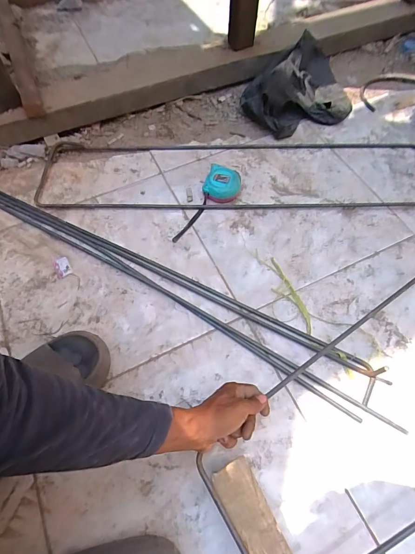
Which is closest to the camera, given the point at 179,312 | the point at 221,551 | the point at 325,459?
the point at 221,551

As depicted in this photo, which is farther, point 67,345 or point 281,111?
point 281,111

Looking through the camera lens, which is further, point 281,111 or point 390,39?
point 390,39

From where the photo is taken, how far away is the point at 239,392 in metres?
0.469

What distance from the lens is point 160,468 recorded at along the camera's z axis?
0.501 meters

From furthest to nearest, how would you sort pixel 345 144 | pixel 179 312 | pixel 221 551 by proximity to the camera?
pixel 345 144
pixel 179 312
pixel 221 551

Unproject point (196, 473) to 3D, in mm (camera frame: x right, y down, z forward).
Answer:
(-17, 287, 494)

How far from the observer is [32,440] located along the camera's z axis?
0.971ft

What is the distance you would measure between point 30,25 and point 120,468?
1.427 m

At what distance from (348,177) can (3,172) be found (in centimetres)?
81.5

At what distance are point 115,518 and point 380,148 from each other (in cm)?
91.5

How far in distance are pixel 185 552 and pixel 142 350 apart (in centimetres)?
29.1

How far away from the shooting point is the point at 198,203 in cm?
74.2

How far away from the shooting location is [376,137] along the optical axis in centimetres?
83.8

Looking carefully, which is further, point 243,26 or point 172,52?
point 172,52

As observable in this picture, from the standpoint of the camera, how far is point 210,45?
0.968 meters

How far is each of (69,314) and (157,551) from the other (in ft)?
1.282

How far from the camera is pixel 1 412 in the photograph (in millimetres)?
277

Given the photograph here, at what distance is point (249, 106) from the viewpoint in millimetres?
870

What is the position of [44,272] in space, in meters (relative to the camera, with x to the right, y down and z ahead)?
(-0.324, -0.009, 0.673)

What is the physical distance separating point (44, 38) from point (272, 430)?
138.9cm

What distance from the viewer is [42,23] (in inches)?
45.91

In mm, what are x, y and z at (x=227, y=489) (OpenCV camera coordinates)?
(27, 286, 453)
